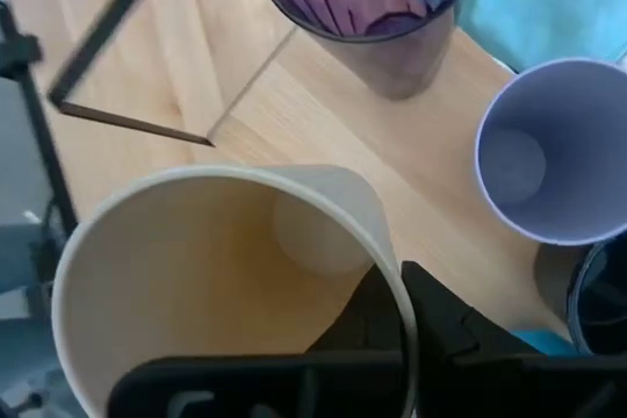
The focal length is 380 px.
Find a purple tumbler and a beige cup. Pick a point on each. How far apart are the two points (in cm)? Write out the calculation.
Purple tumbler: at (574, 146), depth: about 22.6 cm
Beige cup: at (217, 260), depth: about 13.6 cm
Gap across the image: about 18.6 cm
Depth gap = 22.6 - 13.6 = 9.0 cm
Total distance = sqrt(gap across the image^2 + depth gap^2) = sqrt(18.6^2 + 9.0^2) = 20.7 cm
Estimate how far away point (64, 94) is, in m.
0.188
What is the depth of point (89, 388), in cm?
8.5
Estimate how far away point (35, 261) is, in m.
0.361
